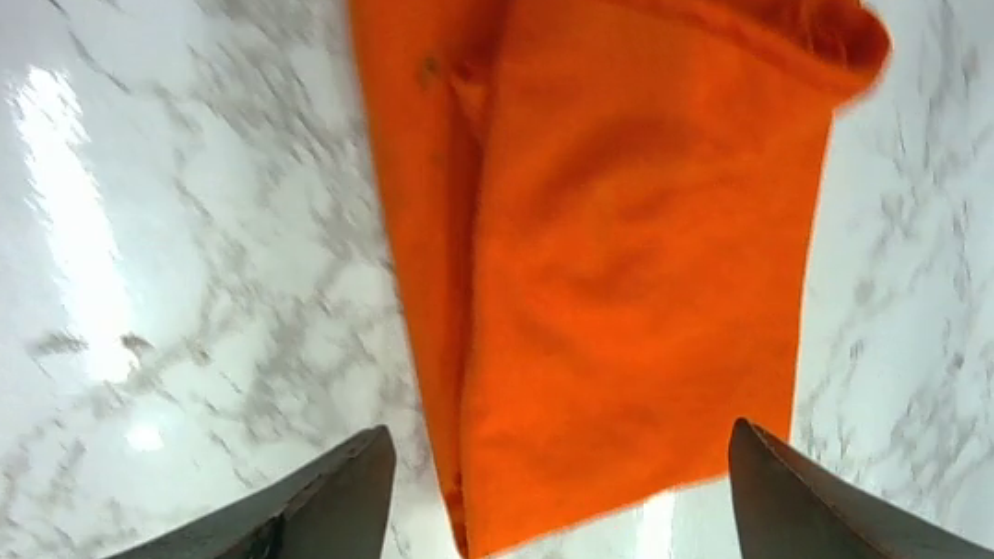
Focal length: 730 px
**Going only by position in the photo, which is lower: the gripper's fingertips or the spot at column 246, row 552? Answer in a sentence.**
In the photo, the spot at column 246, row 552 appears lower than the gripper's fingertips.

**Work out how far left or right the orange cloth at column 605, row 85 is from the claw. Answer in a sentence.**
Measured sideways from the fingers, the position of the orange cloth is 1.4 cm right.

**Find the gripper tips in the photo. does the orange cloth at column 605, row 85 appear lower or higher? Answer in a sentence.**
In the photo, the orange cloth at column 605, row 85 appears higher than the gripper tips.

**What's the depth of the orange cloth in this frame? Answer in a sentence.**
The distance between the lens and the orange cloth is 21.4 cm.

